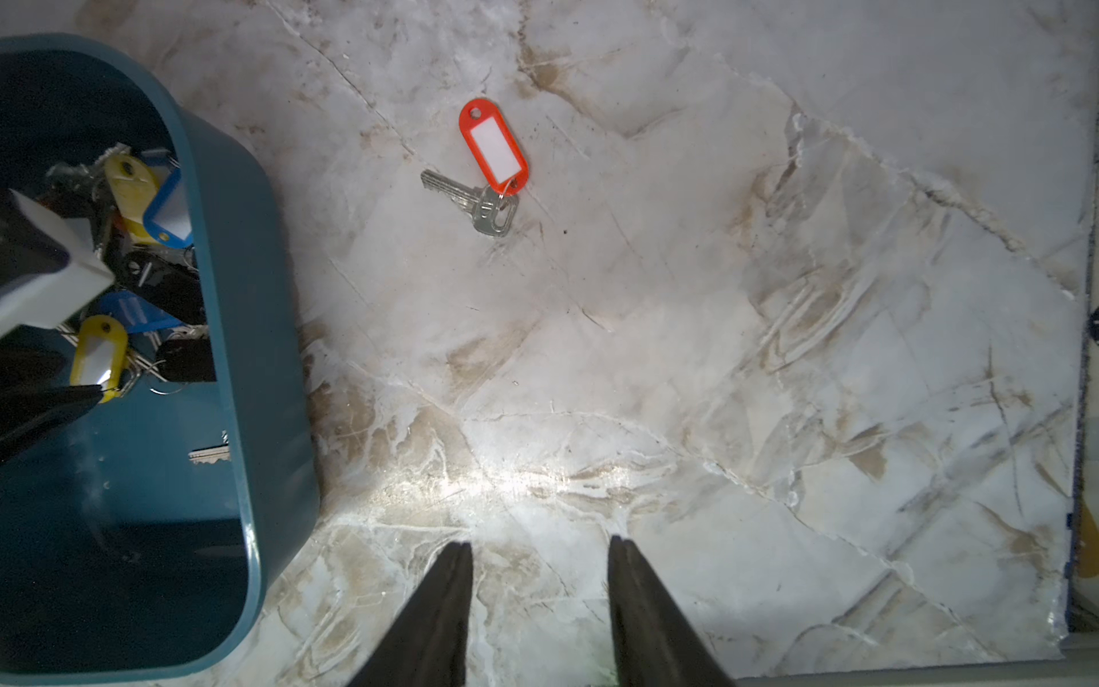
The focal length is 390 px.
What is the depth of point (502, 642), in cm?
23.4
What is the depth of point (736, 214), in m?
0.203
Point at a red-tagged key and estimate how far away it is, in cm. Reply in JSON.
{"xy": [482, 125], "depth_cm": 20.0}
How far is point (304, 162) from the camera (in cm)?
20.7
